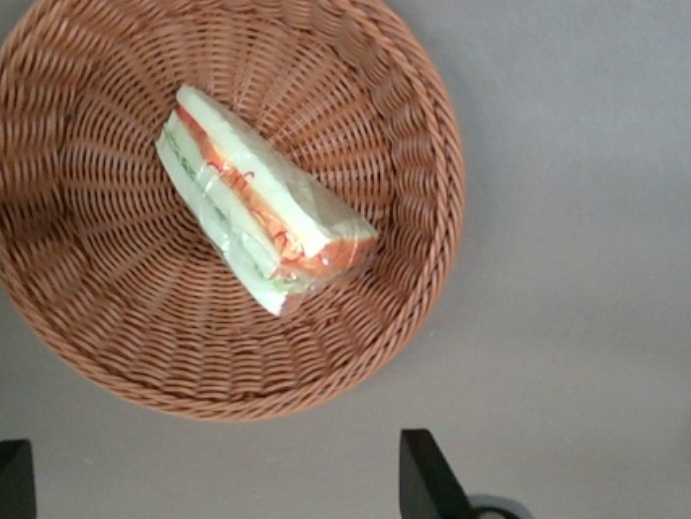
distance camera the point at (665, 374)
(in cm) 46.7 centimeters
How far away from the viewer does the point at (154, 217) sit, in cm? 40.5 centimeters
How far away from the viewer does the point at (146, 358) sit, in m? 0.416 meters
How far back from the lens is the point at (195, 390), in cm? 41.3 centimeters
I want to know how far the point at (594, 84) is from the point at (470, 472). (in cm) 29.3 centimeters
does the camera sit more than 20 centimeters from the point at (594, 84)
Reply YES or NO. YES
